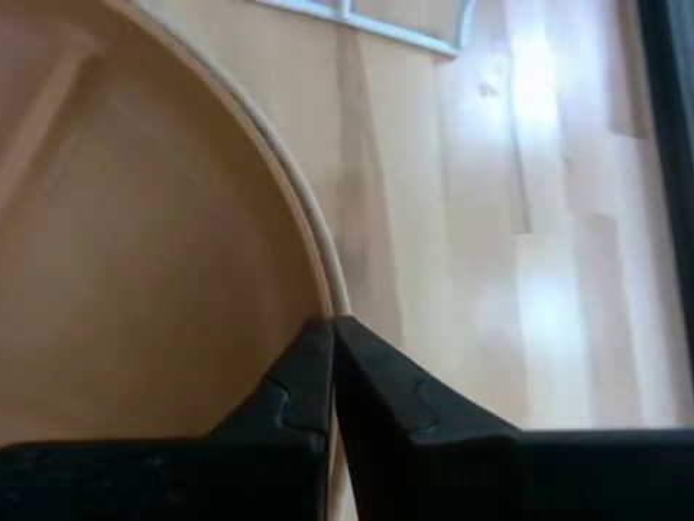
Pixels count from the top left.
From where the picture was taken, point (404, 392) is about 2.8 in away.
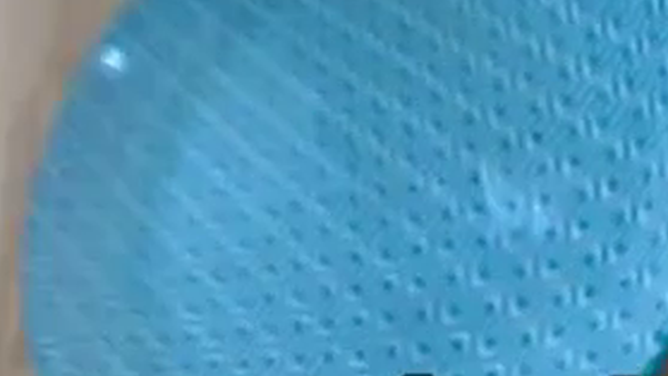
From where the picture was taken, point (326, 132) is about 9.6 in away.
